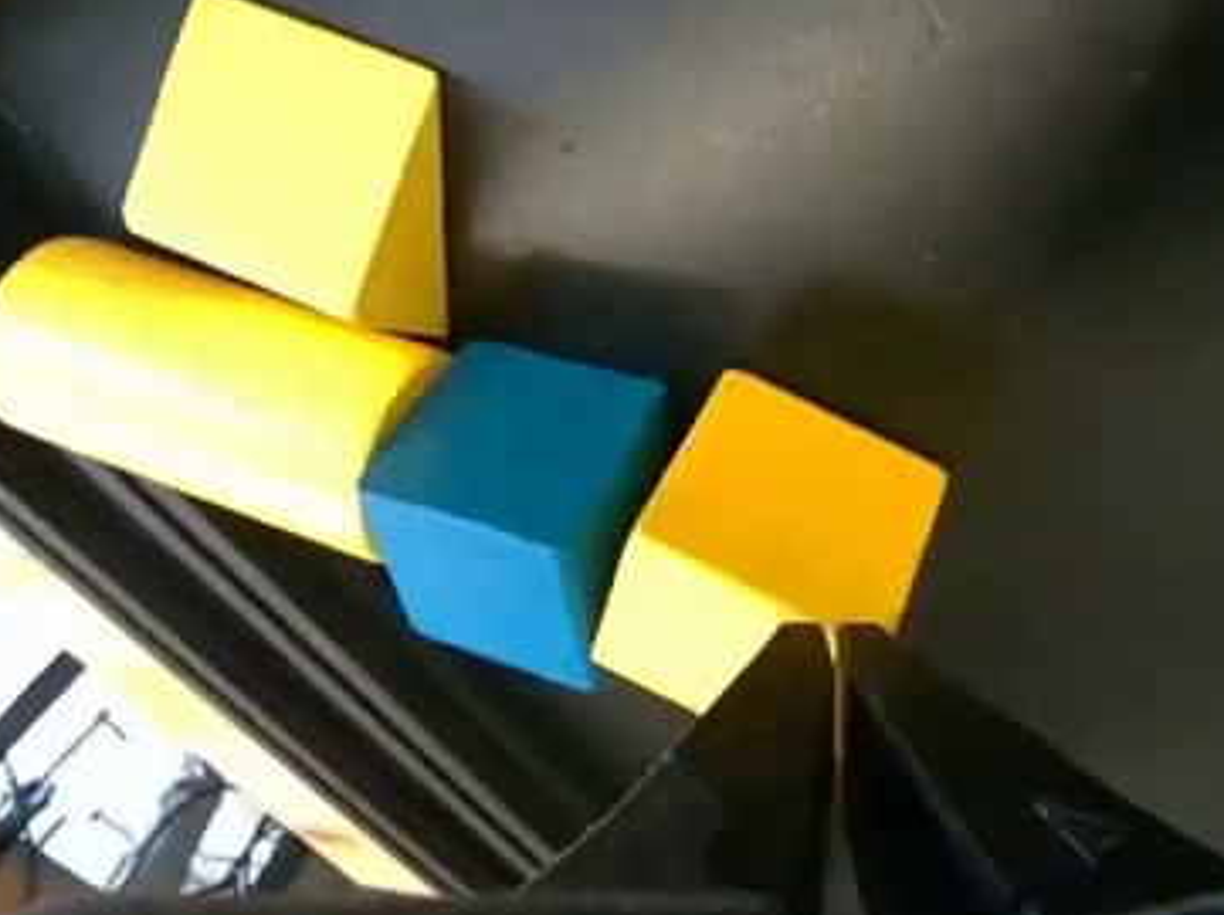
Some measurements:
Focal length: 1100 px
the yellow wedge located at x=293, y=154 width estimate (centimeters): 3.2
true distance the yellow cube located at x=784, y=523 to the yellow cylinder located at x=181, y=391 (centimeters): 7.6
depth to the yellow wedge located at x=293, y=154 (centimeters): 11.7
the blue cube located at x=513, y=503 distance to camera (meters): 0.124
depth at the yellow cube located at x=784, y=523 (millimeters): 117
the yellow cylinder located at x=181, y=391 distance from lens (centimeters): 13.3
